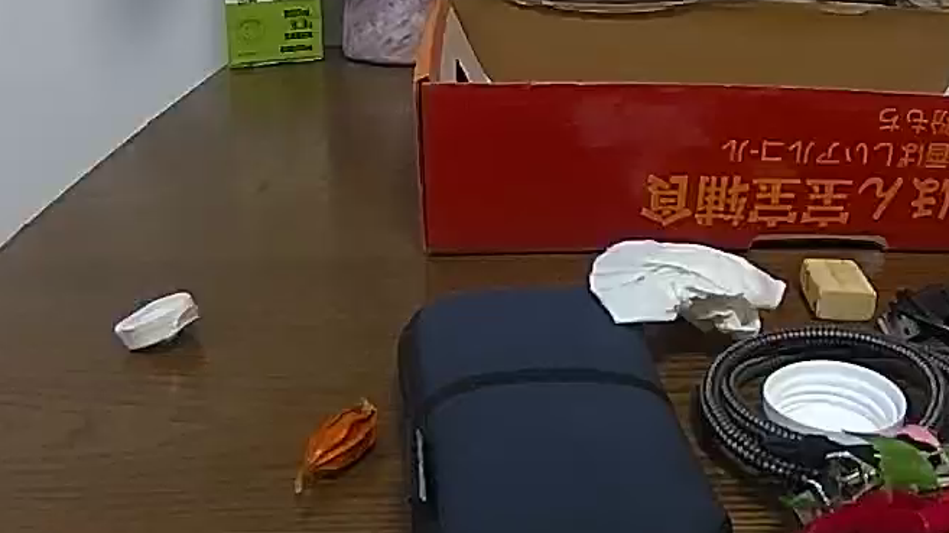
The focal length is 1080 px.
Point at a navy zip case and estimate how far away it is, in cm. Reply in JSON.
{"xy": [555, 468], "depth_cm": 25.2}
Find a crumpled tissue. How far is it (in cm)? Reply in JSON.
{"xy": [685, 280], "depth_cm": 33.2}
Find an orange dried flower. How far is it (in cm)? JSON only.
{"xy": [338, 442], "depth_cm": 28.9}
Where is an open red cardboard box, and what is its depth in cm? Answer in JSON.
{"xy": [743, 179], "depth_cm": 42.0}
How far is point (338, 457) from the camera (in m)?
0.289
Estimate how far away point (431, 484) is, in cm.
25.0
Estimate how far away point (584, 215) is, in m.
0.424
